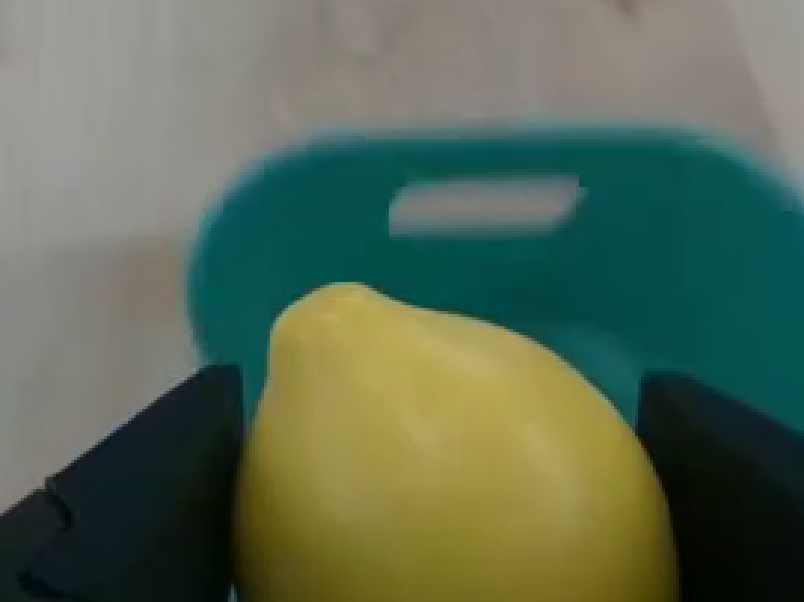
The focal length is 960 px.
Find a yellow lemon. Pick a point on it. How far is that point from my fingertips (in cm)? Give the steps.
Where the fingertips would meet: at (461, 424), depth ≈ 11.0 cm
Yellow lemon: at (455, 544), depth ≈ 8.3 cm
Ahead = object depth − fingertip depth = 8.3 − 11.0 = -2.7 cm
Right of the fingertips ≈ -0.3 cm
Down from the fingertips ≈ 0.6 cm
Straight-line distance = √(ahead² + right² + down²) = √((-2.7)² + (-0.3)² + 0.6²) = 2.8 cm
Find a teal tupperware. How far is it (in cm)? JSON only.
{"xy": [683, 277], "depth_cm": 17.4}
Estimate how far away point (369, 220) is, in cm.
16.9
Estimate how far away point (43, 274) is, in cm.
20.7
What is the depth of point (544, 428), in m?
0.089
